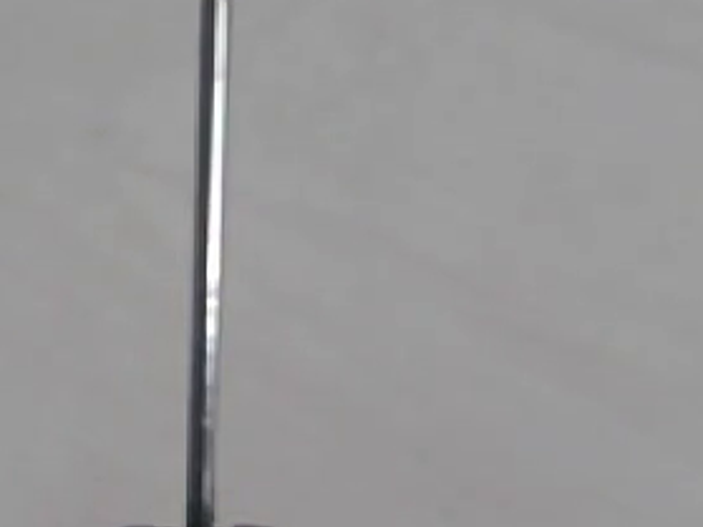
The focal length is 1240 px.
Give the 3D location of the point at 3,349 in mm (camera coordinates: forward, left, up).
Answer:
(254, 73, -18)

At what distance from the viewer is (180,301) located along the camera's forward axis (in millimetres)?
251

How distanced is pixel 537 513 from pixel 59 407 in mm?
99

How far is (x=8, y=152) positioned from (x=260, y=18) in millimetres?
59

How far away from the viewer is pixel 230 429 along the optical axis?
0.253 metres

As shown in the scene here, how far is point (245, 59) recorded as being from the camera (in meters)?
0.247

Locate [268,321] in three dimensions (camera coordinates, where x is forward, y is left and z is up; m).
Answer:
(0.251, 0.017, -0.012)

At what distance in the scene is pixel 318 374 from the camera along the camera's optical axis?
0.825 feet

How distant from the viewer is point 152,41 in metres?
0.248

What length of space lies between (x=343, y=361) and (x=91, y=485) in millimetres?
59

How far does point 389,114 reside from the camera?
24.7cm

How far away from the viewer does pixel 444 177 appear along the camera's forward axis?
248 millimetres

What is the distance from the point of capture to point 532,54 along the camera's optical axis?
0.246 meters

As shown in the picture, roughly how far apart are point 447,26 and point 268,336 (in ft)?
0.230

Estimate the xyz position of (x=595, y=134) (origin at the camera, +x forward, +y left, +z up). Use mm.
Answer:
(246, -46, 24)

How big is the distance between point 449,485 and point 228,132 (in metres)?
0.083

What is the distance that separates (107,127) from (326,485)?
8.5cm

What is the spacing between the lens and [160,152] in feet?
0.818
